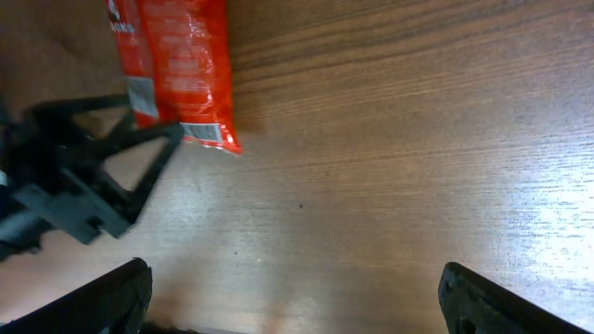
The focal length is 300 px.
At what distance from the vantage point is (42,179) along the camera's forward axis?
17.8cm

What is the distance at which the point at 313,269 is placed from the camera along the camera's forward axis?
305 mm

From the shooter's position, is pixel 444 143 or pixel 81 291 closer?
pixel 81 291

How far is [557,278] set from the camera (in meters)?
0.224

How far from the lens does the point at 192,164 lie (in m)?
0.300

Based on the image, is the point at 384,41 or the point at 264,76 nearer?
the point at 384,41

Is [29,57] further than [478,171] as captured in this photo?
Yes

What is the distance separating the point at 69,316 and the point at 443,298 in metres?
0.099

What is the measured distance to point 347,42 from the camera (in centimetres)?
20.5

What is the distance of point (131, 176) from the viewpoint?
1.114 ft

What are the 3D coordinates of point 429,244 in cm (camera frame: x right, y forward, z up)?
(11.2, 24.9, -6.5)

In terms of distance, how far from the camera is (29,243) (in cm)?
20.3

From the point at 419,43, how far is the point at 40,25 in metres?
0.348

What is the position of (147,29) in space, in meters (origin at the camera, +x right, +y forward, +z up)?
(-0.106, 0.215, 0.098)

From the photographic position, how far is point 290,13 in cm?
21.0

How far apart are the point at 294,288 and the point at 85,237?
8.11 inches

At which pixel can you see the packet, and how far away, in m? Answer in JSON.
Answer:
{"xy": [181, 64], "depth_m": 0.221}

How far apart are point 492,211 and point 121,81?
0.339 m
